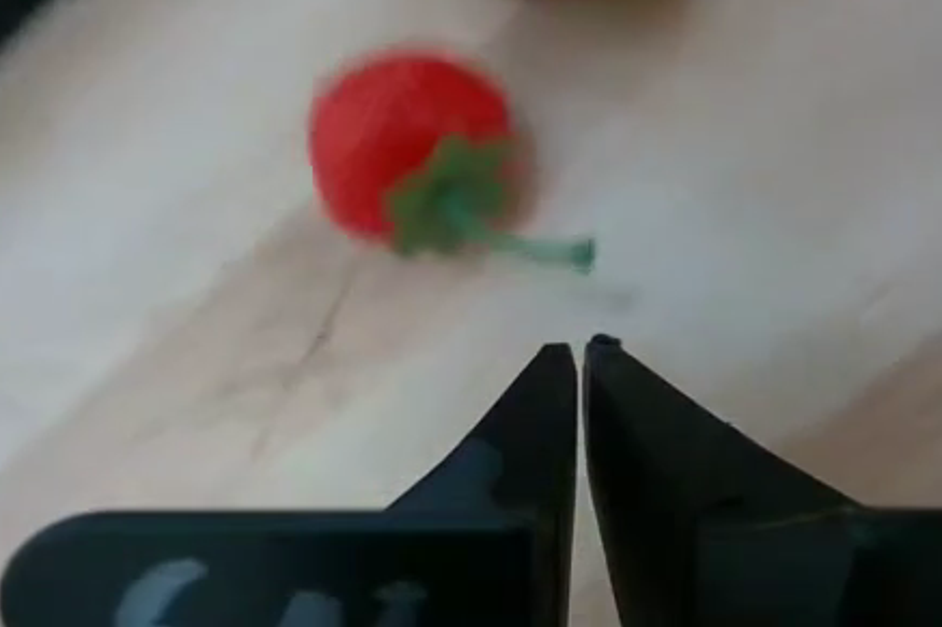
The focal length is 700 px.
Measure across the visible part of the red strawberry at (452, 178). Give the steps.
Actual size ≈ 3.7 cm
Edges: (446, 250), (463, 68)
Size in pixels = √((463 − 446)² + (250 − 68)²) = 183 px
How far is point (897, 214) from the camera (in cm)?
13.0
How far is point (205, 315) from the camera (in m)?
0.161
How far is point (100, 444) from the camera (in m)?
0.163
